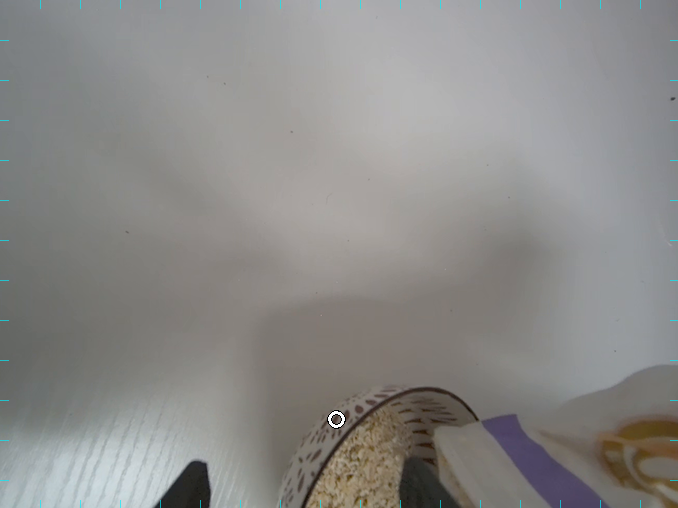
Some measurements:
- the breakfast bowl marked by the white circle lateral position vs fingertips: Right 1.1cm.
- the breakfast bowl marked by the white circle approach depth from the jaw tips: 3.7cm.
